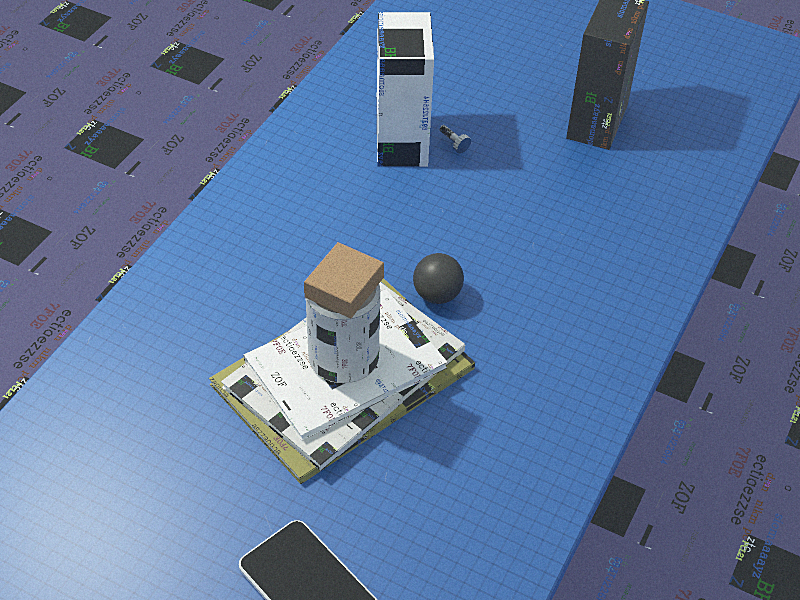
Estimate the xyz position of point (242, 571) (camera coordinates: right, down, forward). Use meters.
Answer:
(-0.148, 0.255, 1.200)

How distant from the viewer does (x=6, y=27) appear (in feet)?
9.953

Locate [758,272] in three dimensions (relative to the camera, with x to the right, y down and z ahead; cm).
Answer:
(72.3, -5.5, 257.4)

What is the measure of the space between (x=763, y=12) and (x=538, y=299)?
1992 millimetres

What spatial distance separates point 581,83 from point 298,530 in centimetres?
66.4

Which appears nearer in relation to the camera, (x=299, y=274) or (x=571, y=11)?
(x=299, y=274)

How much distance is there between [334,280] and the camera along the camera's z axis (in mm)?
1230

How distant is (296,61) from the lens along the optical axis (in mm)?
2978

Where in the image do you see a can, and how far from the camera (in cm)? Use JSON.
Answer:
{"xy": [344, 340], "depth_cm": 125.9}

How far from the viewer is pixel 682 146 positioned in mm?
1619

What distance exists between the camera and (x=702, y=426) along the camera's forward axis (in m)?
2.320

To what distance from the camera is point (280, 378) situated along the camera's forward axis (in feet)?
4.325

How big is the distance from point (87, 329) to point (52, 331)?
1.078 m

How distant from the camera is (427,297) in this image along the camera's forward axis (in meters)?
1.407

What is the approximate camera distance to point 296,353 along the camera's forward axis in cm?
134.0

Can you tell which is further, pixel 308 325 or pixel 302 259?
pixel 302 259

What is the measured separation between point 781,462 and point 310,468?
1267mm

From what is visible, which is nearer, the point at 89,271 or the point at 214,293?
the point at 214,293

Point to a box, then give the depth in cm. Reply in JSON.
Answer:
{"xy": [344, 280], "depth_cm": 123.0}
